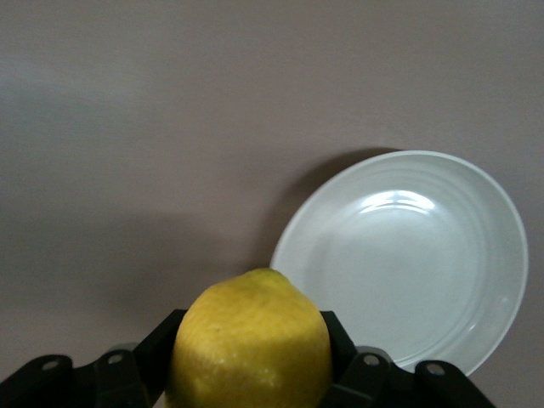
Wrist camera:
depth at the lemon seen at 251,331: 10.9 cm
the bare plate seen at 408,255 camera distance: 25.3 cm
camera distance the point at 417,314 minus the point at 292,384: 15.8 cm
